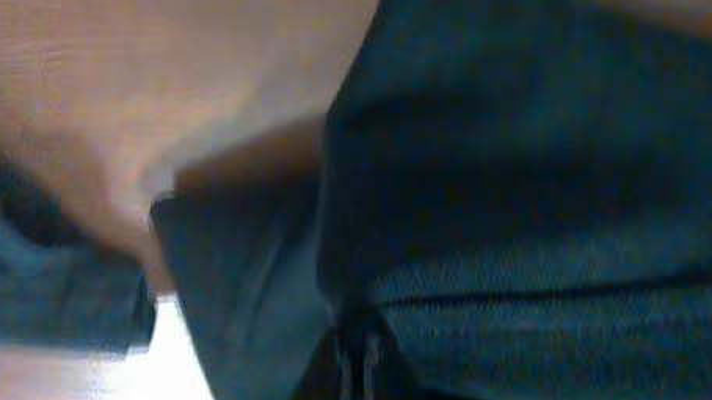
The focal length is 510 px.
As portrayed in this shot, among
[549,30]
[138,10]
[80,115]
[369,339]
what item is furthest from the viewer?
[80,115]

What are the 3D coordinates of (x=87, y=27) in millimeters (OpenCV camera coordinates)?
(-93, -60, 173)

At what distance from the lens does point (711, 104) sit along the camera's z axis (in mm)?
137

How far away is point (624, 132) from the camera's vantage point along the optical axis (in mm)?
143

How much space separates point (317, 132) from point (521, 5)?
0.075 metres

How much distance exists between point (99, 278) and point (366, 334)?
15.4 cm

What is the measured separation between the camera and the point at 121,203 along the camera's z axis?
20.5cm

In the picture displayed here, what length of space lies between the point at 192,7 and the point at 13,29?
2.85 inches

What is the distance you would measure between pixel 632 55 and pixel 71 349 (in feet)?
0.721

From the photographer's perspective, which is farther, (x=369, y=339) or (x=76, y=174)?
(x=76, y=174)

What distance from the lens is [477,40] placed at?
0.467 feet

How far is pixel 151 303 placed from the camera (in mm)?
219

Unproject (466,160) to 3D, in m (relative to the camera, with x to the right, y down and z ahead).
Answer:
(0.032, -0.011, 0.147)

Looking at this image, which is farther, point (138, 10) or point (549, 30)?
point (138, 10)

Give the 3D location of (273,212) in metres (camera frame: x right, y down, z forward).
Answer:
(-0.027, 0.004, 0.170)

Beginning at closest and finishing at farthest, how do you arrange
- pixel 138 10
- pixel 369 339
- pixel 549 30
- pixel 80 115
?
pixel 369 339 < pixel 549 30 < pixel 138 10 < pixel 80 115

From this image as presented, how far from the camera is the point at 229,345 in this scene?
0.558 feet

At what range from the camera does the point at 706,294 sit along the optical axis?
5.44 inches

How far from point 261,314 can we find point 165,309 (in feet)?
0.273

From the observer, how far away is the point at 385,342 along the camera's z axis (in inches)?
3.32

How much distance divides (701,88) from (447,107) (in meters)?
0.070

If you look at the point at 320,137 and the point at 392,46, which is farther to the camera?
the point at 320,137

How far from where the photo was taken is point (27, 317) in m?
0.196
